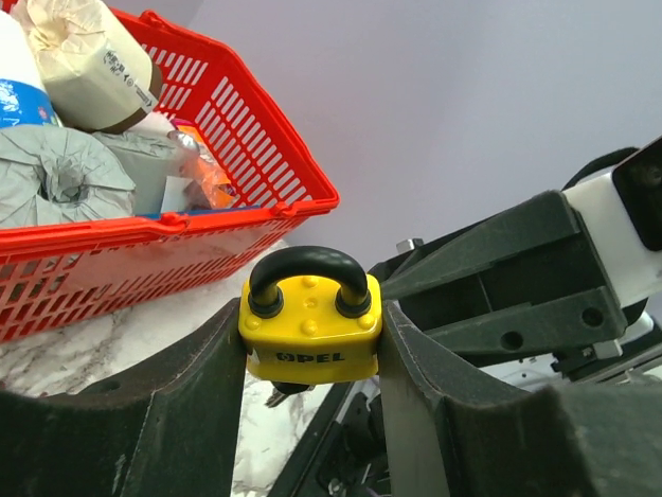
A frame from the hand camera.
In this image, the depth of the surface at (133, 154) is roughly 18 inches.
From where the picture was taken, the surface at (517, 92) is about 26 inches away.
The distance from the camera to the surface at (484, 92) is 27 inches.
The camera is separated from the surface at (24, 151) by 12 inches.
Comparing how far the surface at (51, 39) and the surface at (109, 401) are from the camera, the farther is the surface at (51, 39).
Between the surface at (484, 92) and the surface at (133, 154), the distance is 22 inches.
